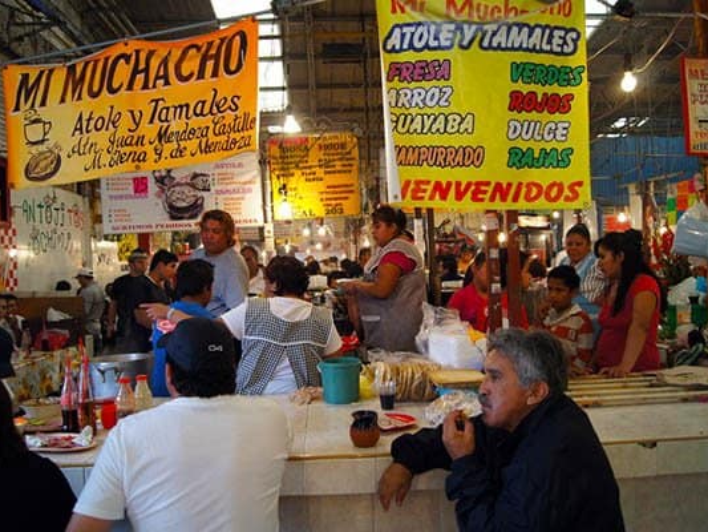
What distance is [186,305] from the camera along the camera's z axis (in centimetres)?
389

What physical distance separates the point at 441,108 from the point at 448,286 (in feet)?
21.1

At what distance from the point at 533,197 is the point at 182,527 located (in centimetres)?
235

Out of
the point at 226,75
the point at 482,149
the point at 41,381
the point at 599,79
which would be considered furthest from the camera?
the point at 599,79

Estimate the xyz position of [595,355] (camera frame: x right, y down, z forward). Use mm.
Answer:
(1631, 605, 4420)

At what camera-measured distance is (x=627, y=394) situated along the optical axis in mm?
3349

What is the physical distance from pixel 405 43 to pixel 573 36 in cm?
93

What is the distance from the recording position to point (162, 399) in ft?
11.7

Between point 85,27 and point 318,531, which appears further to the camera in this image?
point 85,27

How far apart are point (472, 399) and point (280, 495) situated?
0.94m

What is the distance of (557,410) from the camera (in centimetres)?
205

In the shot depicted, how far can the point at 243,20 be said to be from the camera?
429 cm

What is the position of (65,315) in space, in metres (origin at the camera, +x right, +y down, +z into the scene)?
(-3.83, 0.66, 8.70)

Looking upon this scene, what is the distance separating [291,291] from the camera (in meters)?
3.72

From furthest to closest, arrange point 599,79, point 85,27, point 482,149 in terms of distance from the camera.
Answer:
point 599,79 → point 85,27 → point 482,149

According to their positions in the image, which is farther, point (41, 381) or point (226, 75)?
point (41, 381)

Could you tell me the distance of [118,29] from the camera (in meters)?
11.5

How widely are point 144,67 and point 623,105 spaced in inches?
595

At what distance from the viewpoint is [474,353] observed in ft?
11.4

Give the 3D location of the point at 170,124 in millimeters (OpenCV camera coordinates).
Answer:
(-1237, -955, 4417)

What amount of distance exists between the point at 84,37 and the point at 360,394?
33.8ft

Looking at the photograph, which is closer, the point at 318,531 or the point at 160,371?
the point at 318,531

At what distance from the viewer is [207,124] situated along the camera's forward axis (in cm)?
438
